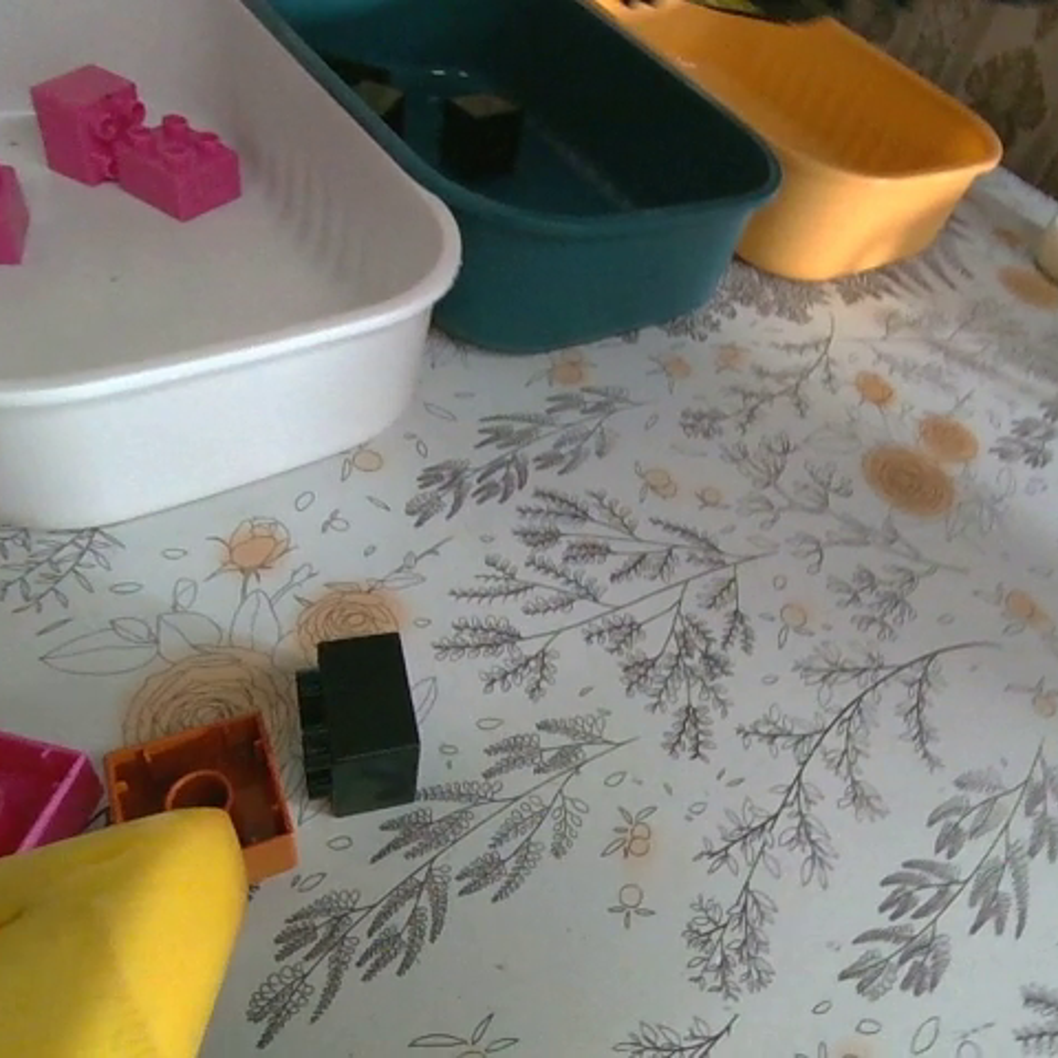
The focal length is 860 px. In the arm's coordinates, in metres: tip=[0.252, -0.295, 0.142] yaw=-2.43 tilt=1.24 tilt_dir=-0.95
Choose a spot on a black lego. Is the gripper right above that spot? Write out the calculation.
Black lego: at (362, 721)
Where the gripper would land: below the image
Gap right in the image ~ -0.044 m
Gap up in the image ~ 0.062 m
Image right, in the arm's axes = (cos(yaw), sin(yaw)) = (cos(-2.43), sin(-2.43)) = (-0.757, -0.653)
Image up, in the arm's axes = (-sin(yaw), cos(yaw)) = (0.653, -0.757)
Move = gap right * image right + gap up * image up = -0.044 * (-0.757, -0.653) + 0.062 * (0.653, -0.757) = (0.074, -0.018) m
New position = tip + move = (0.252, -0.295) + (0.074, -0.018) = (0.326, -0.313) m
Length of the move = sqrt(0.074**2 + (-0.018)**2) = 0.076 m
Lined up (within 0.02 m)? 0.076 >= 0.02, so no
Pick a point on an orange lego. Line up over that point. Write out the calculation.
Orange lego: at (201, 783)
Where the gripper would land: below the image
Gap right in the image ~ -0.076 m
Gap up in the image ~ 0.048 m
Image right, in the arm's axes = (cos(yaw), sin(yaw)) = (cos(-2.43), sin(-2.43)) = (-0.757, -0.653)
Image up, in the arm's axes = (-sin(yaw), cos(yaw)) = (0.653, -0.757)
Move = gap right * image right + gap up * image up = -0.076 * (-0.757, -0.653) + 0.048 * (0.653, -0.757) = (0.089, 0.013) m
New position = tip + move = (0.252, -0.295) + (0.089, 0.013) = (0.341, -0.282) m
Length of the move = sqrt(0.089**2 + 0.013**2) = 0.090 m
Lined up to begin with (within 0.02 m)? 0.090 >= 0.02, so no
